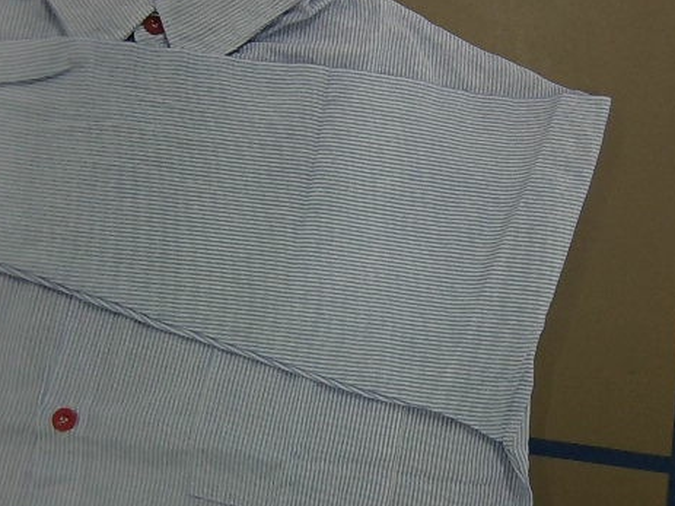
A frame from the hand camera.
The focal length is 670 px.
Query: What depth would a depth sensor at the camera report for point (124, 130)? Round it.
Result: ~16 in
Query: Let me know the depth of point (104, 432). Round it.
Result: ~15 in
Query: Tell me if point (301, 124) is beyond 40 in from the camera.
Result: No
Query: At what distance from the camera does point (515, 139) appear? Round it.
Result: ~16 in
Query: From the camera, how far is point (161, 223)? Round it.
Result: ~16 in
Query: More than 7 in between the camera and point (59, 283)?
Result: Yes
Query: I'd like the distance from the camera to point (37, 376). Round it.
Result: ~15 in
